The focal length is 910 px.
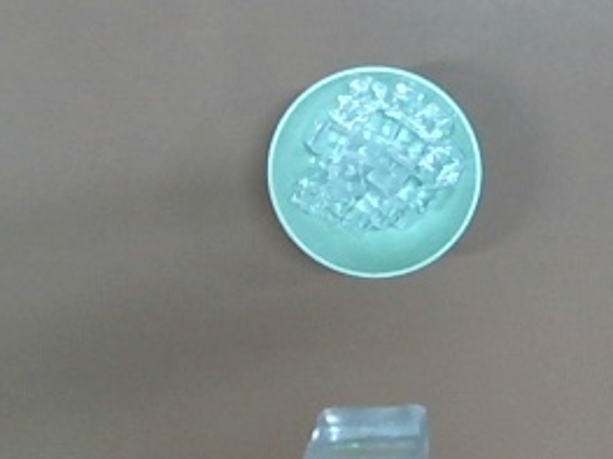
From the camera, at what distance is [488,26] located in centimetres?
58.4

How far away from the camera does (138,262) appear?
0.65 meters

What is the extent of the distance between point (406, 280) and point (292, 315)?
0.276 feet

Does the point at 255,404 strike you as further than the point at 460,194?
Yes

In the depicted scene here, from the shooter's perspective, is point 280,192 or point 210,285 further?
point 210,285

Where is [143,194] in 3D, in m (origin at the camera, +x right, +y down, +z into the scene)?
(-0.109, -0.024, 0.639)

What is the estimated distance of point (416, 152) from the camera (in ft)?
1.91

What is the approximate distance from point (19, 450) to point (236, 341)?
0.18m

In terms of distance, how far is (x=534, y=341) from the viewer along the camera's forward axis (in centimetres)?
62.7

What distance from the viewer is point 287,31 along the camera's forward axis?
0.60 metres

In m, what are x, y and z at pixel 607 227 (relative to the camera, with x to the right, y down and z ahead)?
(0.208, -0.001, 0.603)

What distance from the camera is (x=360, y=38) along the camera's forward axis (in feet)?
1.96

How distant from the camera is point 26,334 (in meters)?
0.67

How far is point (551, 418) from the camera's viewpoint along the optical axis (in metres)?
0.64

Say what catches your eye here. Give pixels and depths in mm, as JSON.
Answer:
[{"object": "bowl", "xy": [301, 234], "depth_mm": 587}]

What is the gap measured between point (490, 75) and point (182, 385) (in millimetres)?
308

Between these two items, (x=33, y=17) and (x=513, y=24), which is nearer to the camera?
(x=513, y=24)

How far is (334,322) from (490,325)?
0.11 meters
